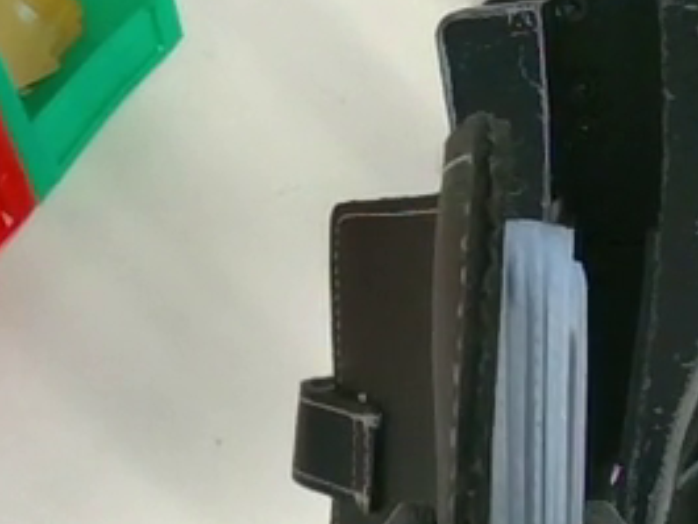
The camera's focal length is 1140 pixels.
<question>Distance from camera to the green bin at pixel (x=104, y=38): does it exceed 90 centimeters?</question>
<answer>Nope</answer>
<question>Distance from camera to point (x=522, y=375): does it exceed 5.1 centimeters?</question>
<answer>Yep</answer>
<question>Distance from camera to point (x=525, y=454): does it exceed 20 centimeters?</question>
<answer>Nope</answer>
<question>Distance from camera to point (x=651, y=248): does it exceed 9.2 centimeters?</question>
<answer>Yep</answer>
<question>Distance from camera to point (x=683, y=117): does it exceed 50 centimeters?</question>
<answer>Nope</answer>
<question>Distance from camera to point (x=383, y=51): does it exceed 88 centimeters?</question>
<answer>Nope</answer>
